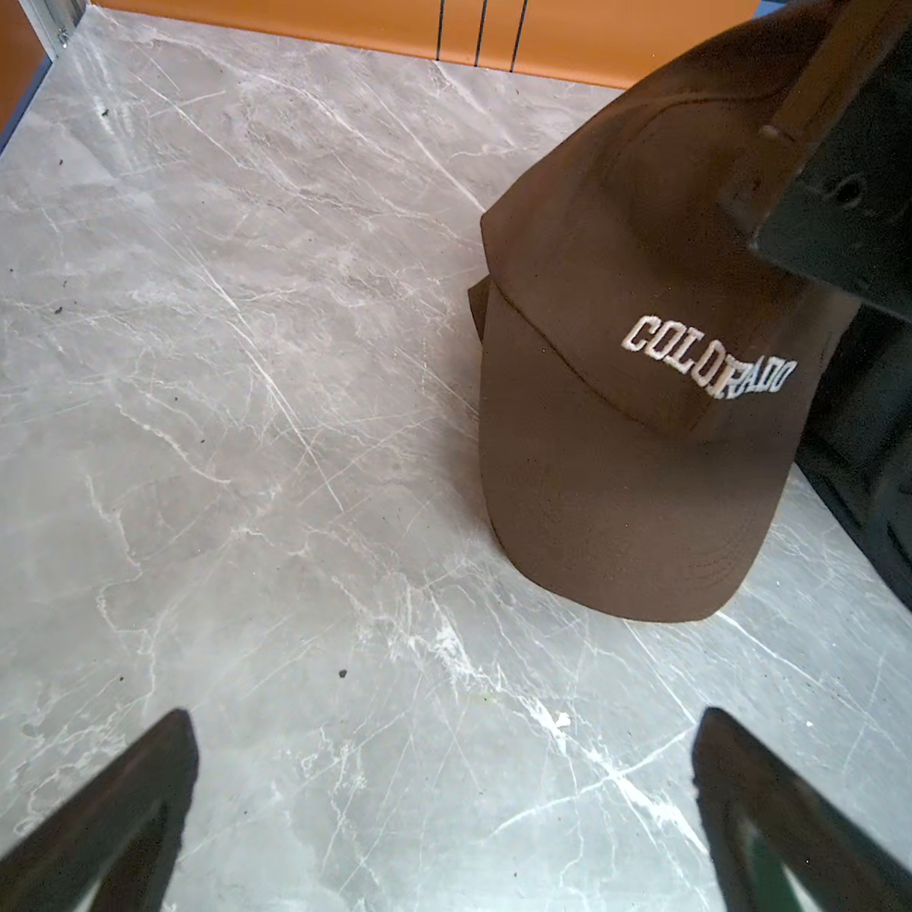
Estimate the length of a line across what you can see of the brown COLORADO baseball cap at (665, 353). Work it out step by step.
Actual size: about 23.3 cm
Endpoints: (651, 75), (680, 620)
Apparent size = sqrt((680 - 651)^2 + (620 - 75)^2) = 546 px
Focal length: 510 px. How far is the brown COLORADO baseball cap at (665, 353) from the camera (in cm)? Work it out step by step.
Depth = focal length * actual size / apparent size = 510 * 23.3 / 546 = 21.8 cm
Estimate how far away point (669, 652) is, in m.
0.282
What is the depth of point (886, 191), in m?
0.103
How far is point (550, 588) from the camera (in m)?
0.265
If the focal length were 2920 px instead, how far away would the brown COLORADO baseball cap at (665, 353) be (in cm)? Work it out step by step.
Depth = focal length * actual size / apparent size = 2920 * 23.3 / 546 = 124.6 cm
